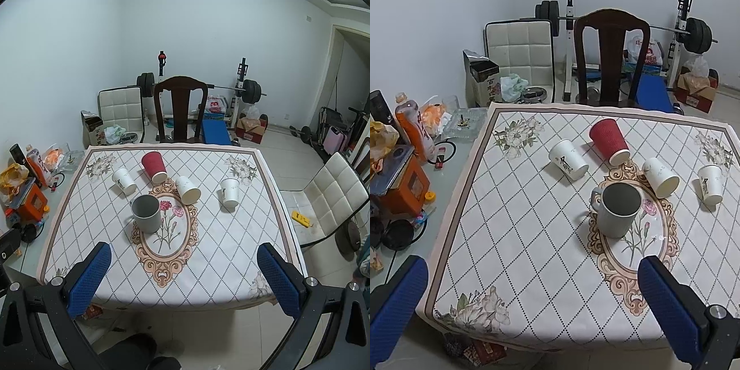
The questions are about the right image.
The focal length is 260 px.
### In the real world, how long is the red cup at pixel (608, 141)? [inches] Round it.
about 5 in

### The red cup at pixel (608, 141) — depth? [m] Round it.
about 0.64 m

